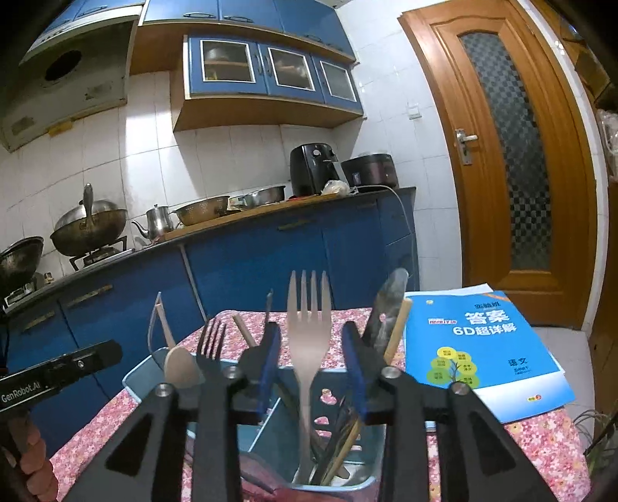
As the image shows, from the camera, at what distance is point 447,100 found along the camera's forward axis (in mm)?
796

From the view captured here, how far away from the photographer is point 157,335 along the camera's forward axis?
19.67 inches

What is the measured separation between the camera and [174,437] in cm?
5.1

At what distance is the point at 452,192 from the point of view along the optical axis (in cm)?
109.0

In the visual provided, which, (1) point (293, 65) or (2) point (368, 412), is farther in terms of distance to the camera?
(1) point (293, 65)

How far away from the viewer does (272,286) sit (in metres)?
0.724

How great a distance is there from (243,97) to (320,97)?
459 millimetres

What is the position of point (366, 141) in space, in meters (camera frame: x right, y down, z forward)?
(0.374, -0.834, 1.360)

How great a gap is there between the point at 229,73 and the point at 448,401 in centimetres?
115.2

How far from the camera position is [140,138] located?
764mm

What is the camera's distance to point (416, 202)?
1275 millimetres

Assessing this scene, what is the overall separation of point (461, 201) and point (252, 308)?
1111 millimetres

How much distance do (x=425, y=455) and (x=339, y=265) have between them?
0.875 m

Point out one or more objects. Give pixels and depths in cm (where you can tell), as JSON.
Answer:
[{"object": "pale fork", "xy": [308, 340]}, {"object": "blue booklet", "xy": [487, 348], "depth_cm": 21.7}]

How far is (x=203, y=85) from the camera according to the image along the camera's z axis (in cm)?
65.0

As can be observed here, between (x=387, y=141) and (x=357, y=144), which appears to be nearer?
(x=387, y=141)

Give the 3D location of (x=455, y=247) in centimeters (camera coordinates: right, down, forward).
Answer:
(84.5, -12.3, 118.3)

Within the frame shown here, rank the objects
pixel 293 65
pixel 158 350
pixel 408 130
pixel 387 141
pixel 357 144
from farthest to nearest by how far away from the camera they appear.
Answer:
pixel 357 144 → pixel 387 141 → pixel 408 130 → pixel 293 65 → pixel 158 350
